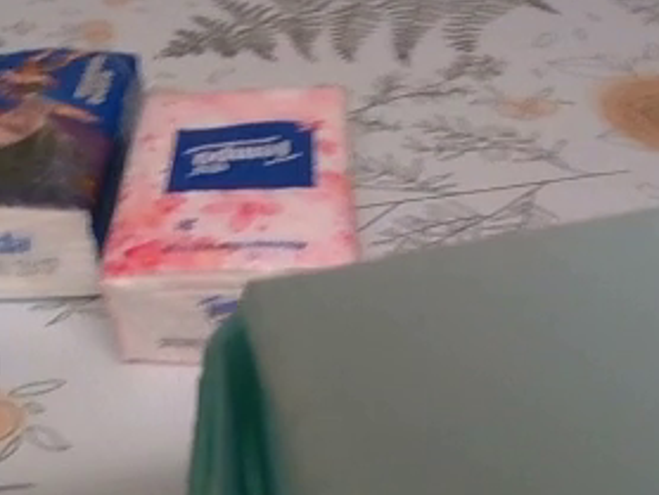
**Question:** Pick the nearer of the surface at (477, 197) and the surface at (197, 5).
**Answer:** the surface at (477, 197)

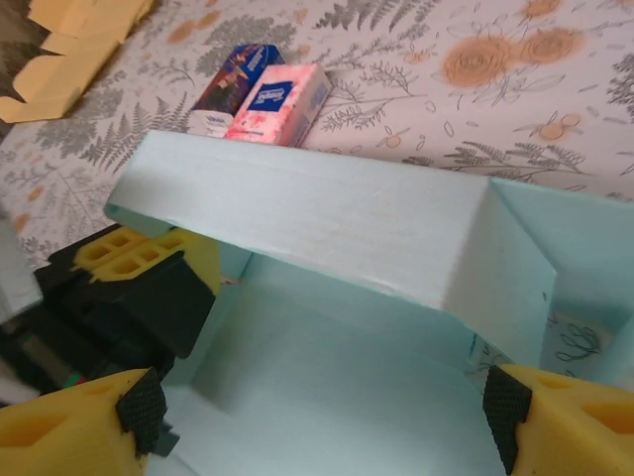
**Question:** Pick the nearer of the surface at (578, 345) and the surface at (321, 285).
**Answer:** the surface at (578, 345)

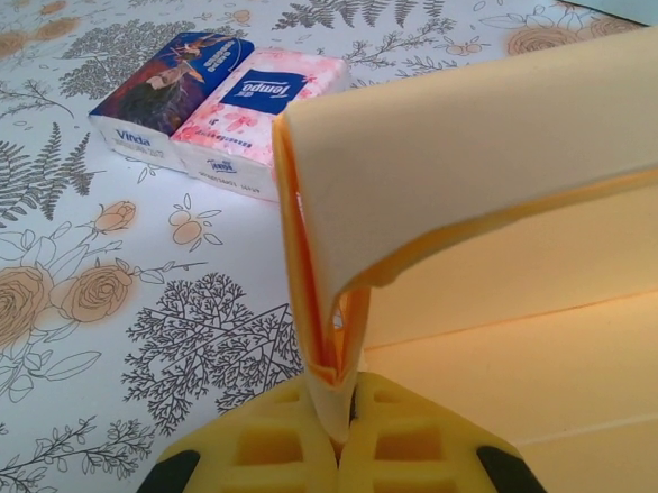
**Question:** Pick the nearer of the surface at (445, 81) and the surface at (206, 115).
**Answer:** the surface at (445, 81)

